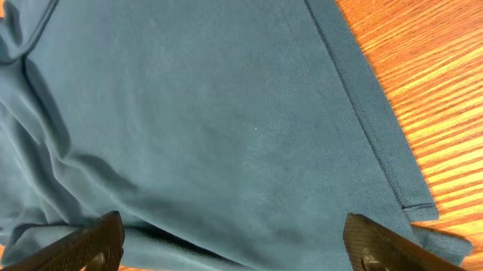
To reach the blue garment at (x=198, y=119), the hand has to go left.
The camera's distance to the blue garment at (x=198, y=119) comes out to 9.6 inches.
